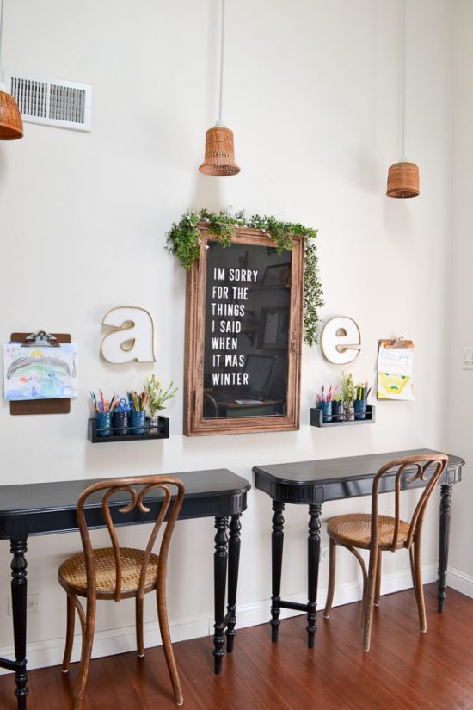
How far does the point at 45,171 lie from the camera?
99.0 inches

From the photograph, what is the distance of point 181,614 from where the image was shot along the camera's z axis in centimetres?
281

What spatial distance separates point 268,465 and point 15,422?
1284mm

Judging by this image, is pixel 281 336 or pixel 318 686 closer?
pixel 318 686

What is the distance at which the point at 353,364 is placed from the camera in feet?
10.8

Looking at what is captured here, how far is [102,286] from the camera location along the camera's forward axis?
8.63 ft

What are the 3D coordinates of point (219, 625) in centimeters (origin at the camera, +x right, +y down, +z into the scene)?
(-7, 119, 253)

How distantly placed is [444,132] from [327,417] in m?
1.98

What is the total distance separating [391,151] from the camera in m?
3.41

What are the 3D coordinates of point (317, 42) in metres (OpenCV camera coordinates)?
(0.45, -1.72, 3.15)

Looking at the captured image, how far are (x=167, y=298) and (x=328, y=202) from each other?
43.7 inches

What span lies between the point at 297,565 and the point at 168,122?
2.39 metres

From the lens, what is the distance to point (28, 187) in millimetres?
2486

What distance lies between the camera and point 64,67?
100 inches

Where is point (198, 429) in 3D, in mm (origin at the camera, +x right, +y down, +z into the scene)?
(-187, 360, 2791)

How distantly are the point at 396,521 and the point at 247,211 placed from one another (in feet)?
5.60

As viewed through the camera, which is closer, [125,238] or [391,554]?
[125,238]

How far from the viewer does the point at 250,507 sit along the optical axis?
2.97 m

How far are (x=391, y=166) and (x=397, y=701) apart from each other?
2606 mm

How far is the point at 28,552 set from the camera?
250 centimetres

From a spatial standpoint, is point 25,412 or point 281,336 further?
point 281,336
